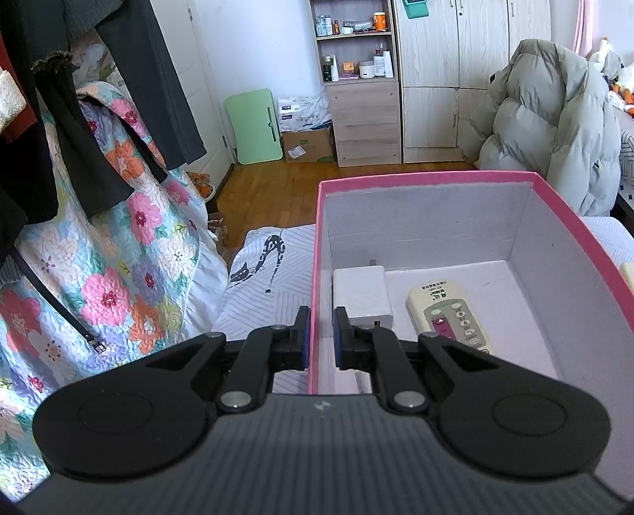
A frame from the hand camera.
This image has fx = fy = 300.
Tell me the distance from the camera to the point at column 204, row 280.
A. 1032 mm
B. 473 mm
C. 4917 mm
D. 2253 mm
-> A
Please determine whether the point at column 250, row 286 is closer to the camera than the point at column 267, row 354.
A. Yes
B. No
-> B
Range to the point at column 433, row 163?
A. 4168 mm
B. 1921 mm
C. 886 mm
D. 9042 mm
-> B
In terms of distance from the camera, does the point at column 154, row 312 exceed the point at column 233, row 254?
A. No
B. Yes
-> A
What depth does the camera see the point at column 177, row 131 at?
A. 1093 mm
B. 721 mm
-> B
